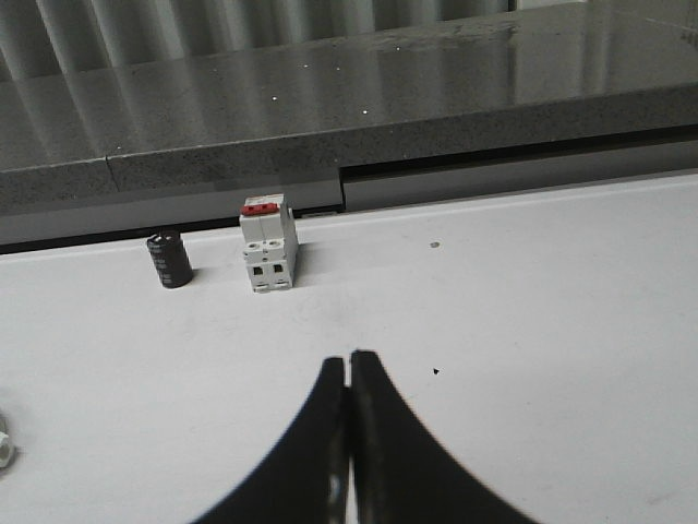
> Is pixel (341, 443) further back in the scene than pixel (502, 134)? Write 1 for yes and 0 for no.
0
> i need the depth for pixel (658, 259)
17.1 inches
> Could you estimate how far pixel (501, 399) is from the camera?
13.0 inches
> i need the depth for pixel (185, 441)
13.2 inches
